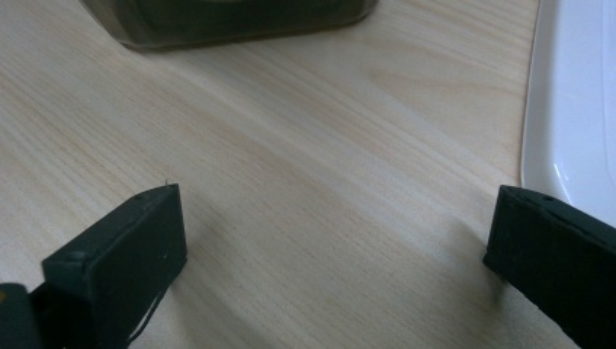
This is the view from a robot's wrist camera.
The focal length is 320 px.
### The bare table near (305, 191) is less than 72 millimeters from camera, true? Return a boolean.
False

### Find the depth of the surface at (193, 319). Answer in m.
Approximately 0.088 meters.

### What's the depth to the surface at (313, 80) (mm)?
Approximately 127 millimeters.

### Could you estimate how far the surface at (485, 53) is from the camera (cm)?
Approximately 13.4 centimeters.

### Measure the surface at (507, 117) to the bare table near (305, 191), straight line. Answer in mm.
Approximately 82 millimeters.

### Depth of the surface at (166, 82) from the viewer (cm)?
Approximately 12.8 centimeters.

